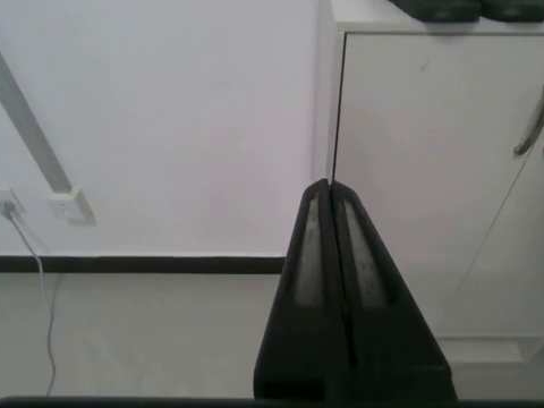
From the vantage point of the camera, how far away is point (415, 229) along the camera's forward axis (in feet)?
1.662

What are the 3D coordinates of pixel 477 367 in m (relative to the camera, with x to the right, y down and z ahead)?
(0.474, 0.378, 0.816)

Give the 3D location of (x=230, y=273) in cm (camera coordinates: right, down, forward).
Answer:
(-10.9, 18.4, 98.9)

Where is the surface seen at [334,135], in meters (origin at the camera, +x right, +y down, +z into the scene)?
(0.068, -0.075, 0.403)

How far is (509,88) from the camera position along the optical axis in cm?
36.6

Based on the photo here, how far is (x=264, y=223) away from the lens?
87.4 cm

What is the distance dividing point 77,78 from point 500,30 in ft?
2.094

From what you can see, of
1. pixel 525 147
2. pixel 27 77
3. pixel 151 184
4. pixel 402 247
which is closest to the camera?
pixel 525 147

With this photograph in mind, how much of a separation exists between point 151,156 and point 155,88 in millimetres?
147

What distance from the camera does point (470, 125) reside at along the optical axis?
39.4cm

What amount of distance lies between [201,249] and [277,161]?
1.092 feet

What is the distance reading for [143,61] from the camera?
2.089 ft

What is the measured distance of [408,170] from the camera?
0.436m

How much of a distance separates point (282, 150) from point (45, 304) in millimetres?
710

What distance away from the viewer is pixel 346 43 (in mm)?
339

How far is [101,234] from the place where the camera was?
0.916 metres

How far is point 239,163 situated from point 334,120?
394 mm

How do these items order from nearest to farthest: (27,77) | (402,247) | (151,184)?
(402,247) < (27,77) < (151,184)

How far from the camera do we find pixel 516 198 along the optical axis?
46.6cm

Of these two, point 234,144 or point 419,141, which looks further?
point 234,144

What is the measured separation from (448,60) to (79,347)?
0.930m

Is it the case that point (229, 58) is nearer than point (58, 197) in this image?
Yes

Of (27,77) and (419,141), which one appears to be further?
(27,77)
